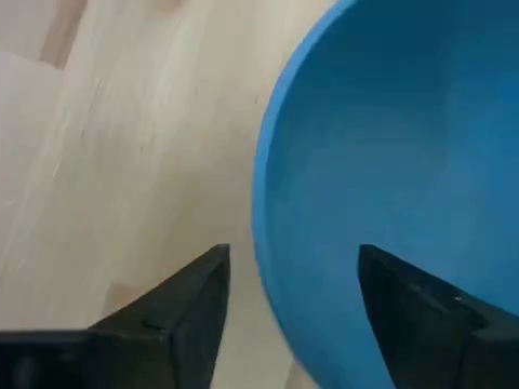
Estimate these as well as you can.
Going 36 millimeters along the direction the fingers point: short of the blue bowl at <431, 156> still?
yep
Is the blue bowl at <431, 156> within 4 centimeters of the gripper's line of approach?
nope
